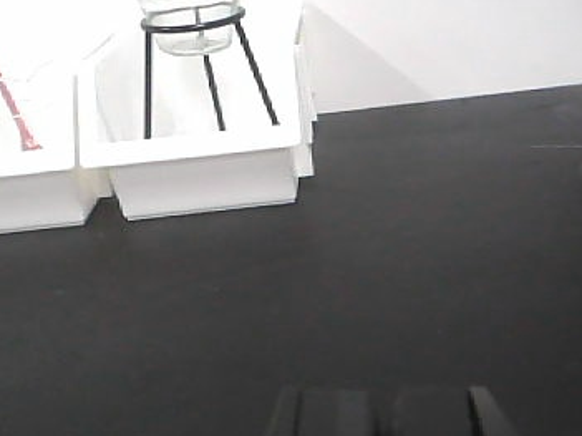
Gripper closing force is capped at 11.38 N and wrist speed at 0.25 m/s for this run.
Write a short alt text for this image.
White bins on a dark surface, one holding a clear glass cup in a black metal stand.
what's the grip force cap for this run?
The gripper closing force is capped at 11.38 N.
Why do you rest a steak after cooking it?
Resting lets the juices settle so less runs out when you cut it.
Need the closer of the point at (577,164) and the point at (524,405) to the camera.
The point at (524,405)
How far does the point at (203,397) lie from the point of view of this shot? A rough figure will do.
Approx. 16in
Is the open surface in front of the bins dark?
Yes, it's black or very dark grey.
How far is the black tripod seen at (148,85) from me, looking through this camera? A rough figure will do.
Approx. 25in
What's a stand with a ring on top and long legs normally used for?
It holds a cup, bowl or similar container up off the surface.
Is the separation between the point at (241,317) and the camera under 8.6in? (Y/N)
N
